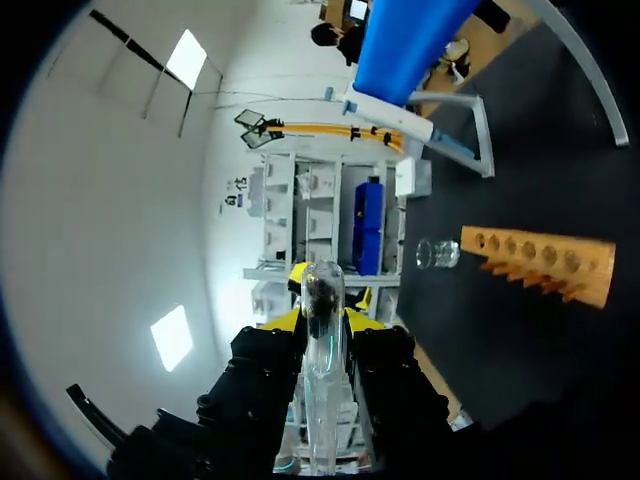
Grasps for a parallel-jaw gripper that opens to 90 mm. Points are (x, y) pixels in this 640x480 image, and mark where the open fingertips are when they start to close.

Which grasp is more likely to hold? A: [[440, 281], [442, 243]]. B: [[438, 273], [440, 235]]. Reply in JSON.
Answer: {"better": "B", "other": "slips"}

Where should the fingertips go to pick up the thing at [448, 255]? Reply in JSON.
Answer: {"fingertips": [[434, 273], [435, 234]]}

